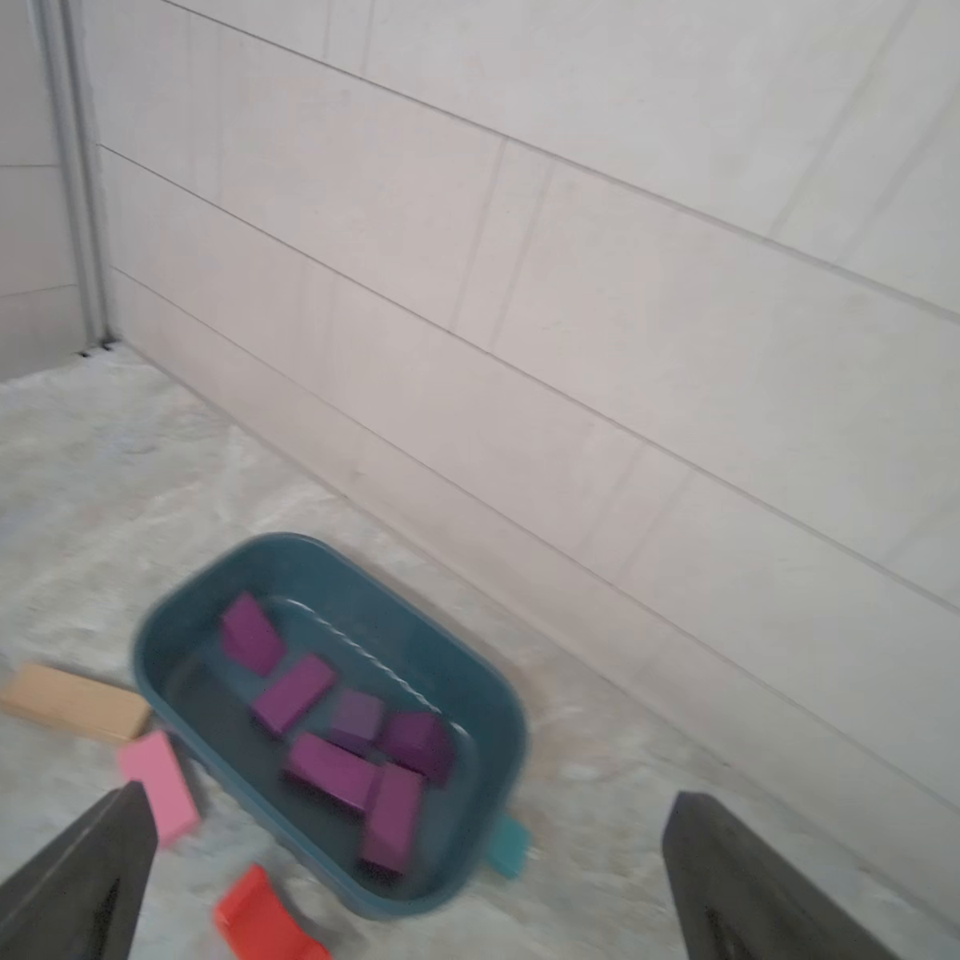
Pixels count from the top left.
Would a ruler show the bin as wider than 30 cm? nope
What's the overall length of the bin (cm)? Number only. 25.7
